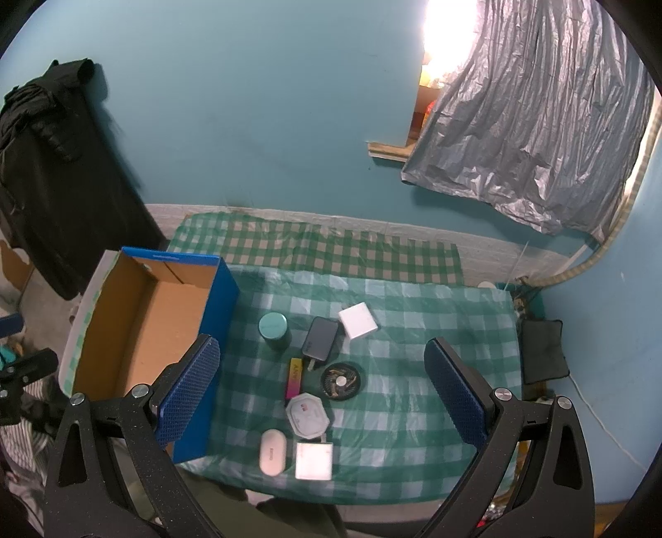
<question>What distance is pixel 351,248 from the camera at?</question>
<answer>91.5 centimeters</answer>
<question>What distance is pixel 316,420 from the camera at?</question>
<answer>31.7 centimeters</answer>
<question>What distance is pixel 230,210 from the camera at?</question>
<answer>99.2 centimeters</answer>
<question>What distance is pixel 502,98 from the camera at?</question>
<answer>39.8 centimeters</answer>
